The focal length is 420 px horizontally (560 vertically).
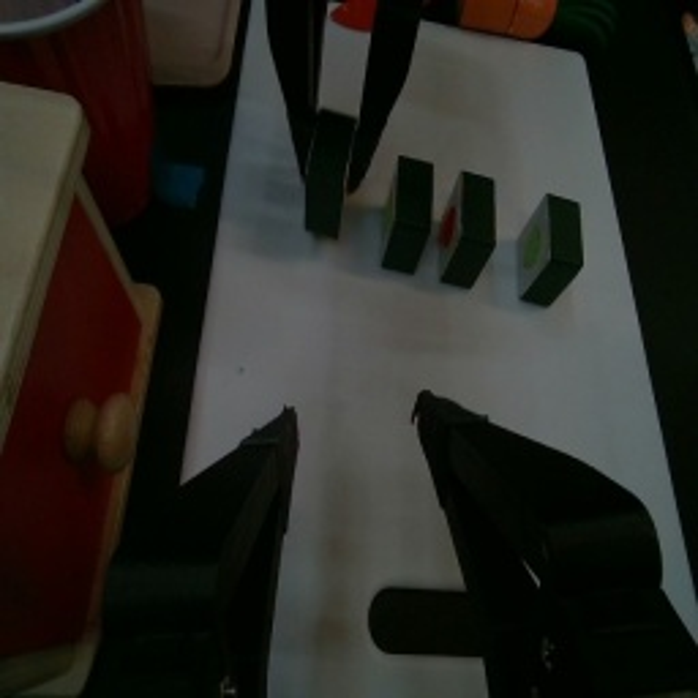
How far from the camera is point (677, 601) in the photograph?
0.210 m

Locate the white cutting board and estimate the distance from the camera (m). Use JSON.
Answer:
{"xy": [355, 369], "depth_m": 0.225}

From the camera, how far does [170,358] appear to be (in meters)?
0.216

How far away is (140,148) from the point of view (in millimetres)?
212

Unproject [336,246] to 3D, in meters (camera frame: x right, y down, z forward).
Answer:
(-0.007, -0.048, 0.245)

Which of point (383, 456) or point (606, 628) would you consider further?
point (383, 456)

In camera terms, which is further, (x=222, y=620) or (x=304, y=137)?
(x=304, y=137)

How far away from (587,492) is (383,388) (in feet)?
0.485

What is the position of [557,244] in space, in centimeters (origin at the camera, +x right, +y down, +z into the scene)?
(11.0, -4.5, 22.1)

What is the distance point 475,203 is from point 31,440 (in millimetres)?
207

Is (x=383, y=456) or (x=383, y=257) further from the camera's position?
(x=383, y=257)

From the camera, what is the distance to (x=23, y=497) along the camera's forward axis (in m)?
0.128

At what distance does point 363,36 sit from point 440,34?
58mm

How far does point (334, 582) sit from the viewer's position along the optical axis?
0.636ft

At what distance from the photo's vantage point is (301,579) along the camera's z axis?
0.192m

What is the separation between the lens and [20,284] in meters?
0.116

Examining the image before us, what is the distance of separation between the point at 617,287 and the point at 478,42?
0.168m

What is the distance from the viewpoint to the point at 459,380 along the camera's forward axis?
0.755 feet
